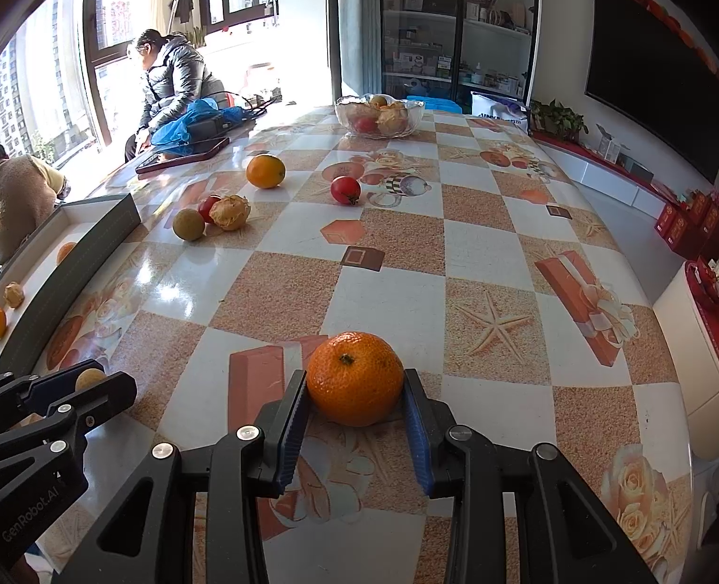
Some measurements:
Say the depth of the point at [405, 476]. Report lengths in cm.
Roughly 9.8 cm

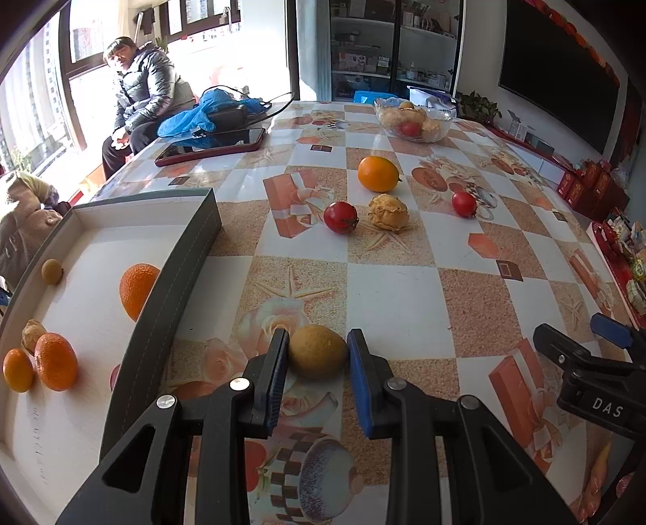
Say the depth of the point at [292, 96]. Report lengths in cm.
Roughly 115.5 cm

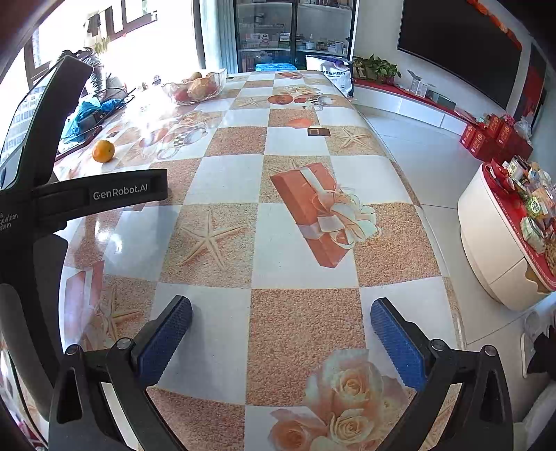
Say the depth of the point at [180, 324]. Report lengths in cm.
Roughly 9.4 cm

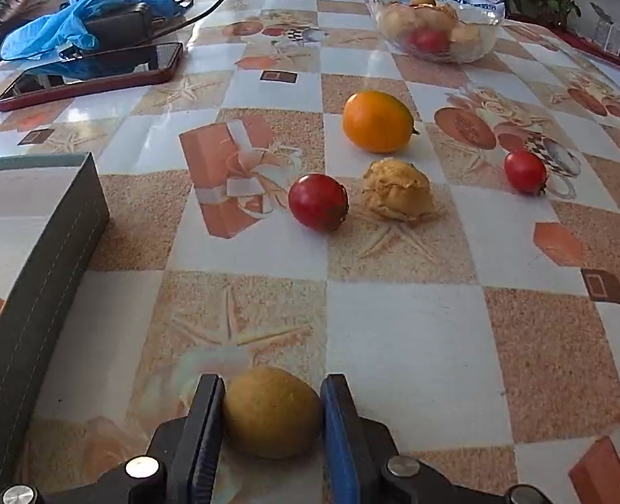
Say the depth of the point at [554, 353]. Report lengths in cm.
Roughly 14.0 cm

